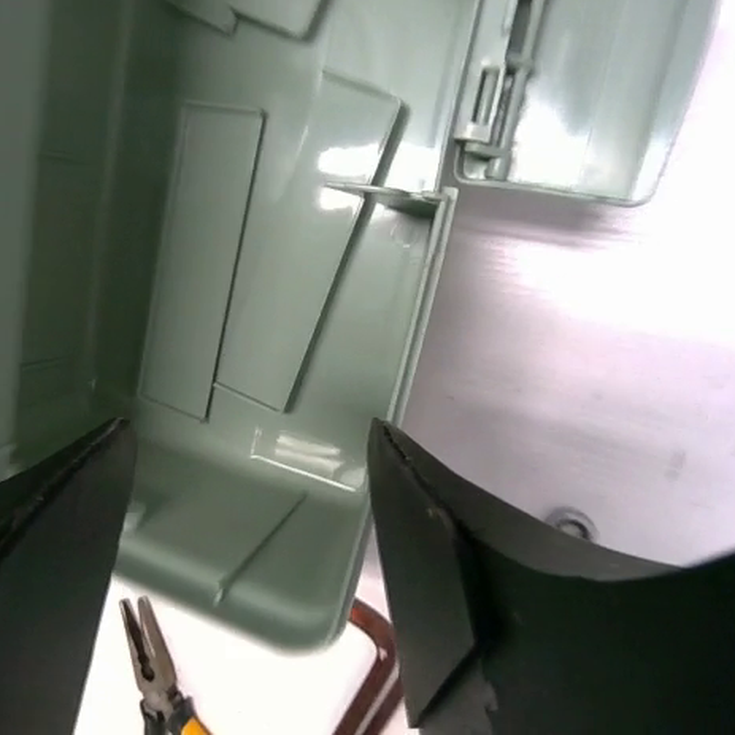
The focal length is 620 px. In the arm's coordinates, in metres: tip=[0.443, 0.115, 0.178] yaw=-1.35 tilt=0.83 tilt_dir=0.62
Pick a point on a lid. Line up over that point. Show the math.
Lid: at (584, 61)
Where the gripper would land: (397, 356)
Error right in the picture ≈ 0.070 m
Error up in the picture ≈ 0.098 m
Picture right, in the arm's axes = (cos(yaw), sin(yaw)) = (cos(-1.35), sin(-1.35)) = (0.219, -0.976)
Picture up, in the arm's axes = (-sin(yaw), cos(yaw)) = (0.976, 0.219)
Move = error right × picture right + error up × picture up = 0.070 × (0.219, -0.976) + 0.098 × (0.976, 0.219) = (0.111, -0.047) m
Goal = tip + move = (0.443, 0.115) + (0.111, -0.047) = (0.554, 0.068) m
Distance to move = √(0.111² + (-0.047)²) = 0.121 m
Lined up before moving (within 0.02 m)? 0.121 ≥ 0.02, so no
